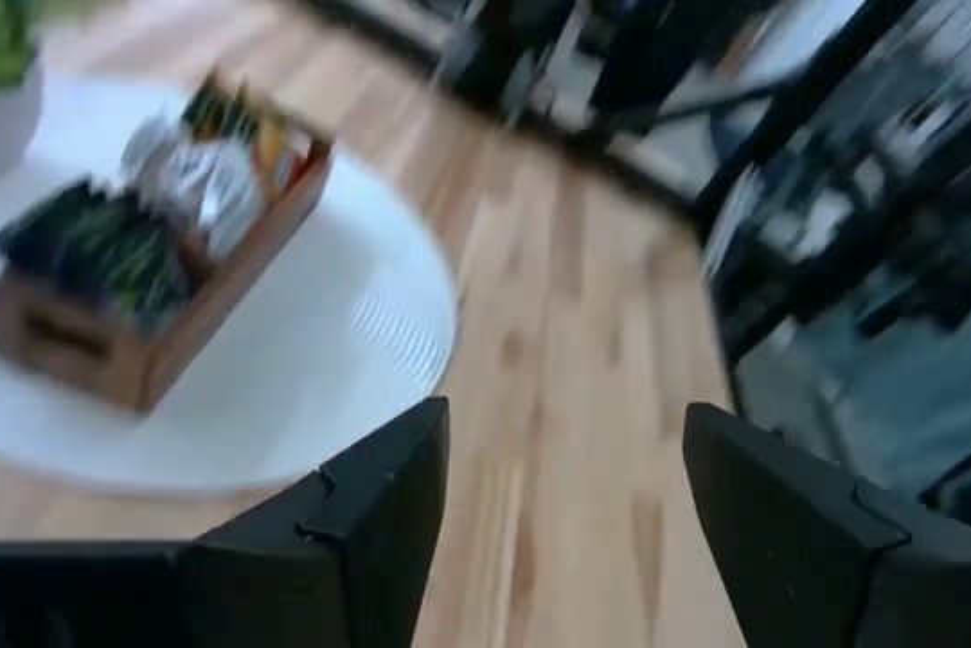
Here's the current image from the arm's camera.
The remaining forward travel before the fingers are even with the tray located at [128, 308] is 18.4 cm.
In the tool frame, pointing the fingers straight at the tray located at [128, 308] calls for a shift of 21.5 cm to the left and 3.6 cm down.
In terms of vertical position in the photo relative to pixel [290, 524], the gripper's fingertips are further up.
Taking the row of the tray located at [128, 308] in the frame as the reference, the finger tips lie below it.
